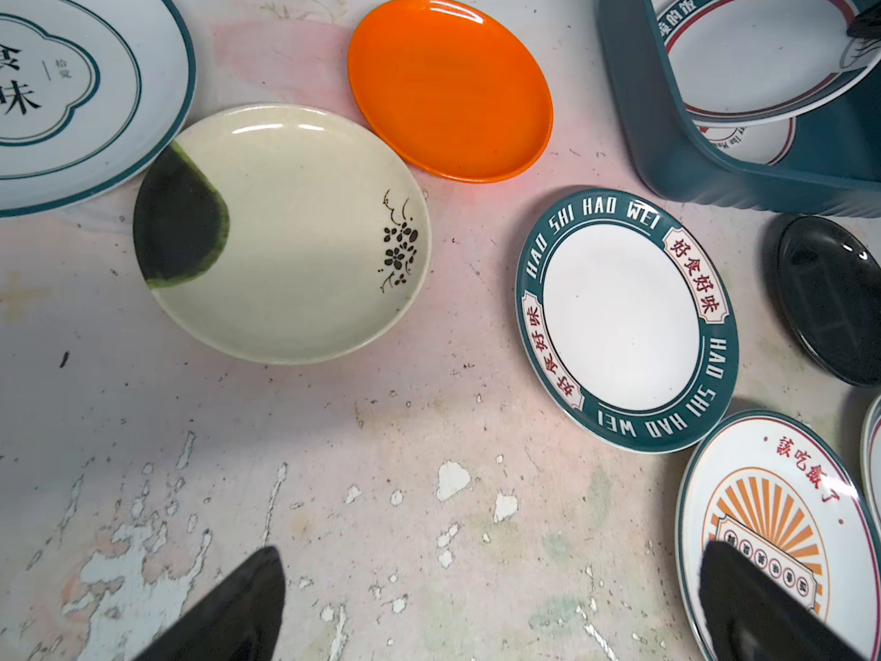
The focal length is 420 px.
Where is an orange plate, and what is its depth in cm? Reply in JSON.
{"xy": [450, 86], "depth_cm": 32.4}
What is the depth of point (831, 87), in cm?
31.0
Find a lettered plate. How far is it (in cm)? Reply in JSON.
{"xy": [622, 303], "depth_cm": 31.9}
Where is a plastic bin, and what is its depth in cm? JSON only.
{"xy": [871, 160], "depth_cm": 45.8}
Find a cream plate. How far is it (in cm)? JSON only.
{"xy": [280, 229], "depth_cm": 25.5}
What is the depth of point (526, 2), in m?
0.39
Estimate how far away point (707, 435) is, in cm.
29.2
